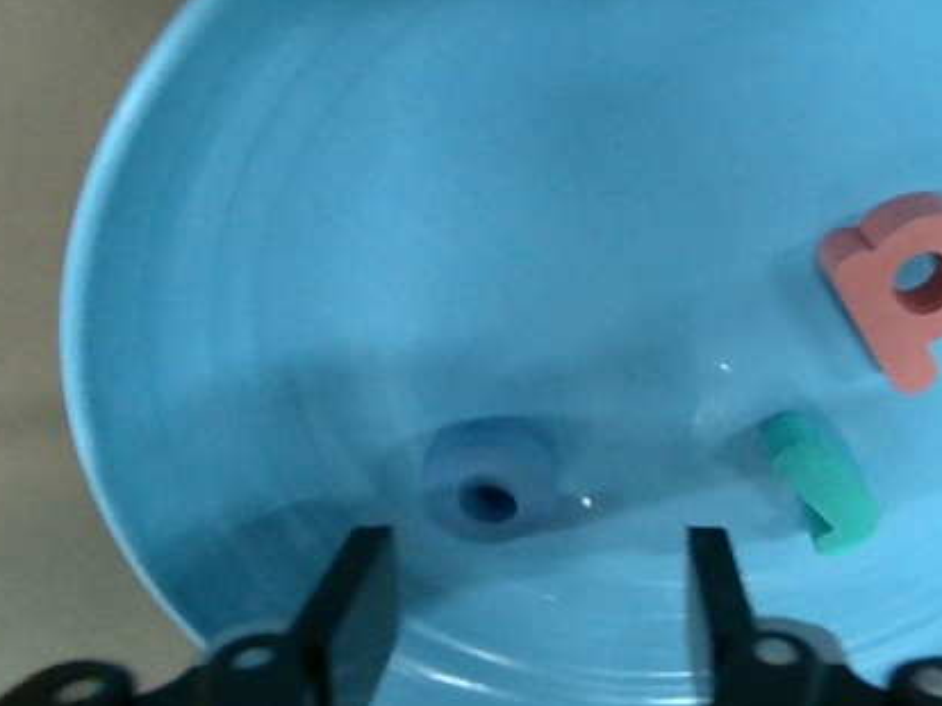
### how much do i slide the jaws over and up or down so they're lined up on the blue plate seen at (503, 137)
Slide 0.003m left and 0.080m up.

### what depth is the blue plate at
Depth: 0.129m.

